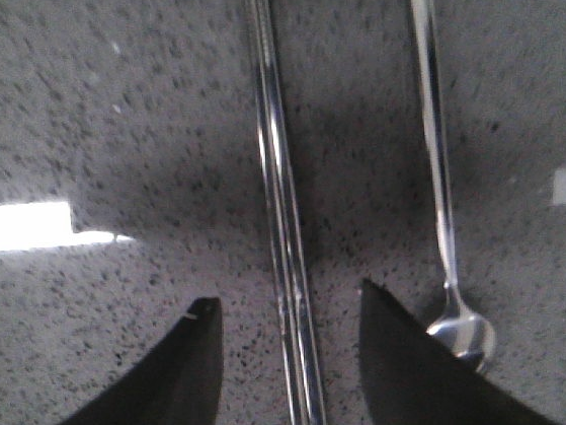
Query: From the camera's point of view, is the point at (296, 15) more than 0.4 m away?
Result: No.
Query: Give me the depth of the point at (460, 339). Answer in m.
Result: 0.195
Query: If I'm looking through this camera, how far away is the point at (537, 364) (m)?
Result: 0.208
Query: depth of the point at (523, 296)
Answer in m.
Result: 0.200
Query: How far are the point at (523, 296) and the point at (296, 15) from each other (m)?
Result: 0.139
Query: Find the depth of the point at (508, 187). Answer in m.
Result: 0.188
